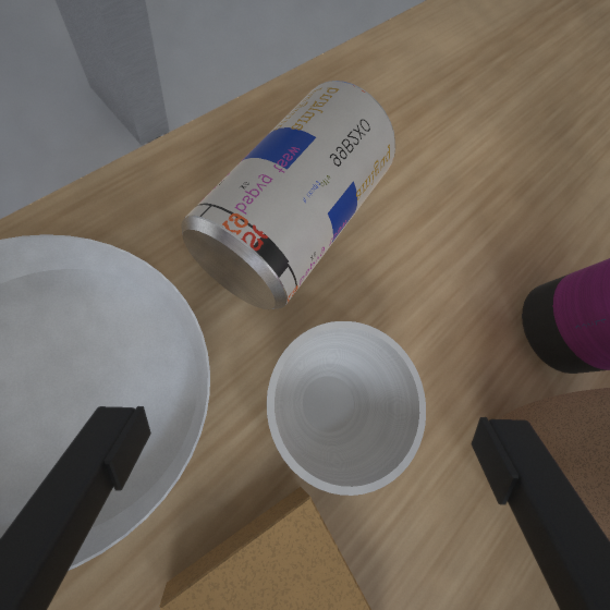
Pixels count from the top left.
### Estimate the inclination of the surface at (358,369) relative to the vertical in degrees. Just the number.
41

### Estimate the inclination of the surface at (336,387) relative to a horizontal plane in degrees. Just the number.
0

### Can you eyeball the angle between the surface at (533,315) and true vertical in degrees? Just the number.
0

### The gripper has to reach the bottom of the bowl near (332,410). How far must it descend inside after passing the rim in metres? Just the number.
0.036

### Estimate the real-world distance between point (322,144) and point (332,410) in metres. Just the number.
0.143

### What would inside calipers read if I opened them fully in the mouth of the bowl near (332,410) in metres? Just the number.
0.073

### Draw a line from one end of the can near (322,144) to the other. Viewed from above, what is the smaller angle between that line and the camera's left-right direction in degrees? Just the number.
55

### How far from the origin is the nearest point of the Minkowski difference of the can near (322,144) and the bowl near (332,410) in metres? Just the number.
0.018

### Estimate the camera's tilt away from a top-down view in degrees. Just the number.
21

